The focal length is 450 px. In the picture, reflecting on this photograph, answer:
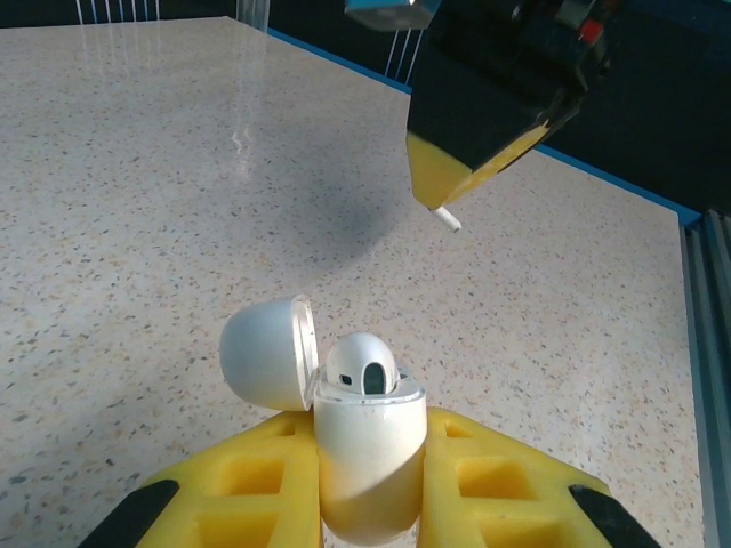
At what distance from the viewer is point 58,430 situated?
17.8cm

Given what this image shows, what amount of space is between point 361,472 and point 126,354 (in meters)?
0.179

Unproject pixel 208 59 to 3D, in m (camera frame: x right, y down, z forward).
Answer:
(-0.190, -0.258, 0.534)

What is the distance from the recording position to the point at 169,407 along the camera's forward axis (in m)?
0.196

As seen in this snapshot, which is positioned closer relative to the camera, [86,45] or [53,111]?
[53,111]

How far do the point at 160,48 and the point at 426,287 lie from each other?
1.497 ft

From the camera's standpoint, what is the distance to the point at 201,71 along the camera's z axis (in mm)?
501

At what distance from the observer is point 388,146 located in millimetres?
465

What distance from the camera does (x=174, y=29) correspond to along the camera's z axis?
1.940ft

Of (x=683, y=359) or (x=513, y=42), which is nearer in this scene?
(x=513, y=42)

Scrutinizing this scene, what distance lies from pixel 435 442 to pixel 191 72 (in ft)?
1.729

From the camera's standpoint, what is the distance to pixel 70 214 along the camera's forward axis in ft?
0.900

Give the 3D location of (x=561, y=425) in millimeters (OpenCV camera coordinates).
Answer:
(106, 82, 239)

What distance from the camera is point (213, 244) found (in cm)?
28.4

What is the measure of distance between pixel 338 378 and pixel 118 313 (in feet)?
0.633

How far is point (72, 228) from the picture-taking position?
0.265 meters

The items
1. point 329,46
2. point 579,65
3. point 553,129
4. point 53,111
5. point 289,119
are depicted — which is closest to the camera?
point 579,65

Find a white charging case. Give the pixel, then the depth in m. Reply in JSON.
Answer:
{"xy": [366, 485], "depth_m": 0.072}
